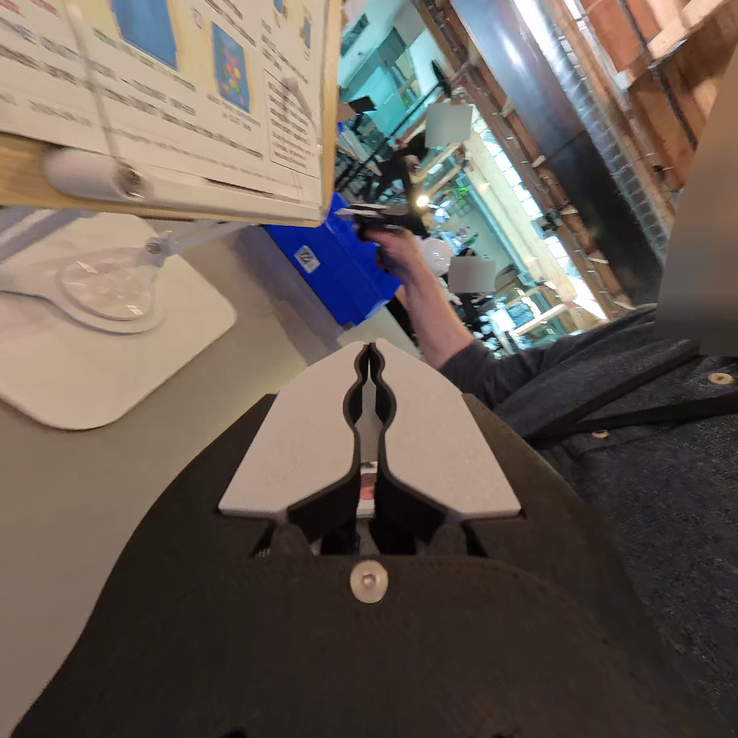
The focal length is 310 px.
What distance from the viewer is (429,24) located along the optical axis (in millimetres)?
4922

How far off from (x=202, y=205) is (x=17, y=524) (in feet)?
0.673

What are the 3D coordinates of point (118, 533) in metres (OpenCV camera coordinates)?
(-0.165, 0.109, 0.205)

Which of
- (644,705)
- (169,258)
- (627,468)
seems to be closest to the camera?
(644,705)

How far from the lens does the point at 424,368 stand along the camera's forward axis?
0.106m

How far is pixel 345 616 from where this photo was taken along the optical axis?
4.5cm

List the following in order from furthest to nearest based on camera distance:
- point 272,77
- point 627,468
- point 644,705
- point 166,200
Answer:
1. point 627,468
2. point 272,77
3. point 166,200
4. point 644,705

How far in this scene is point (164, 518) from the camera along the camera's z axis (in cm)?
6.2

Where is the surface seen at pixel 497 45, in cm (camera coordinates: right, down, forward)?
(132.3, -334.2, 319.5)

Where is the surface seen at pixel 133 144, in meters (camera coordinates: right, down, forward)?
(-0.104, -0.099, 0.137)

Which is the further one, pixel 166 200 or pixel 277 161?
pixel 277 161

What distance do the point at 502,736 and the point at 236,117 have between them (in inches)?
10.66

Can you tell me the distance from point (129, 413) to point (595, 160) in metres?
4.661

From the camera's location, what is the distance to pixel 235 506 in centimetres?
6.4

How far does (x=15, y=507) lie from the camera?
0.580ft

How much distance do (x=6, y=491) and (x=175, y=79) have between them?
0.791ft

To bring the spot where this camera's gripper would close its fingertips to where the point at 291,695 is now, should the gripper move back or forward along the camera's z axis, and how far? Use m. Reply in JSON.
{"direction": "back", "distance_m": 0.104}

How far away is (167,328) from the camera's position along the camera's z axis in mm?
306

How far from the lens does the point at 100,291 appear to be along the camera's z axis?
26.6 cm

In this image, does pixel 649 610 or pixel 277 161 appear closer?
pixel 649 610

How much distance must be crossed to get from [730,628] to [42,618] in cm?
36.2

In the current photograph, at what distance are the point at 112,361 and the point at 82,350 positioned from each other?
20 millimetres

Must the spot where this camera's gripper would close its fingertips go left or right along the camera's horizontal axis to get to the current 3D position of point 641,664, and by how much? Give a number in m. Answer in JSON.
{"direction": "right", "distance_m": 0.038}

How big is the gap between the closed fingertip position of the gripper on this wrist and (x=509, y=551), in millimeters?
100

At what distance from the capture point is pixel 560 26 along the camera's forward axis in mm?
2648

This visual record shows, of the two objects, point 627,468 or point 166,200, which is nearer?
point 166,200

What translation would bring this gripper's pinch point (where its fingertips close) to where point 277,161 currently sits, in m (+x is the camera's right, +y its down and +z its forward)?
(-0.071, -0.149, 0.095)
